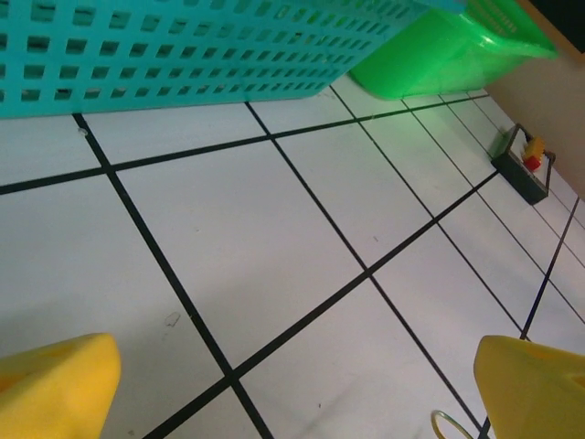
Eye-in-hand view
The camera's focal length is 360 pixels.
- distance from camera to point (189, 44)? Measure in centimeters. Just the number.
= 14.2
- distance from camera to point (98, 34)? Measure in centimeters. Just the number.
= 11.6
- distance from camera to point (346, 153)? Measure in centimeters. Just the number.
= 25.8
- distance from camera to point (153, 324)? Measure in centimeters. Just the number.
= 13.0
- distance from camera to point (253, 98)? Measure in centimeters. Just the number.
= 22.0
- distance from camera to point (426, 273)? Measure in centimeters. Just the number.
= 23.3
